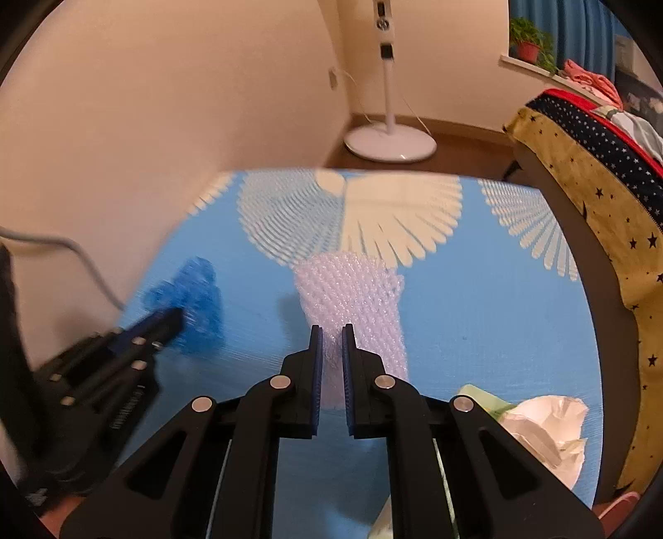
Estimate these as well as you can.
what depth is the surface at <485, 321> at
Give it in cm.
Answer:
Relative to the camera, the surface at <485, 321> sits at a depth of 16.7 centimeters.
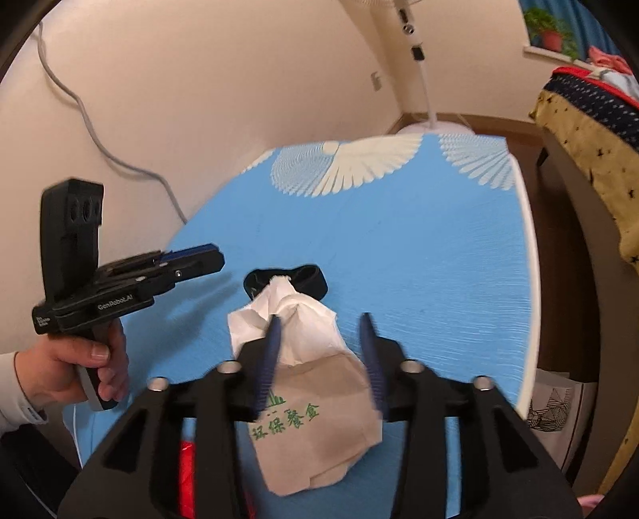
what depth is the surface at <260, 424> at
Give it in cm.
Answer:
Relative to the camera, the surface at <260, 424> sits at a depth of 12.8 centimeters.
